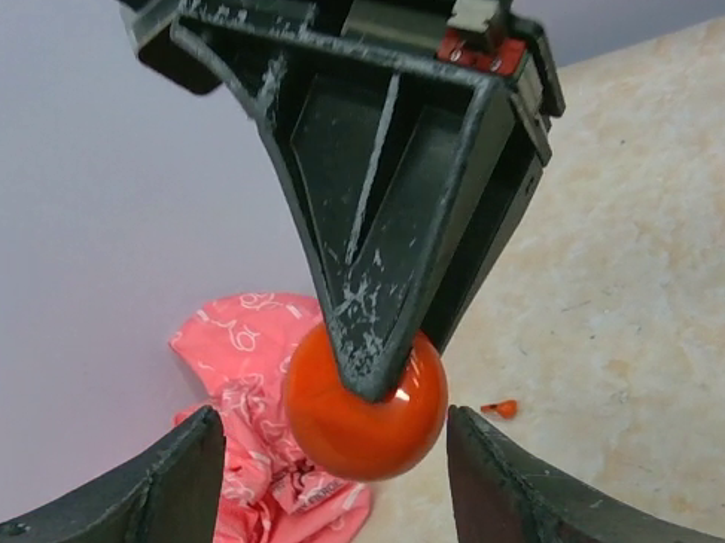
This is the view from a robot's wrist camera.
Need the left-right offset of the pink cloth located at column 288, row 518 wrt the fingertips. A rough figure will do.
4 centimeters to the left
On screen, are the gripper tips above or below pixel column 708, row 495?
above
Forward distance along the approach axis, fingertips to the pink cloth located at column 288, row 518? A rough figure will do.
13 centimeters
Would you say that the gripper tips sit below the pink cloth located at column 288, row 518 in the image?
no
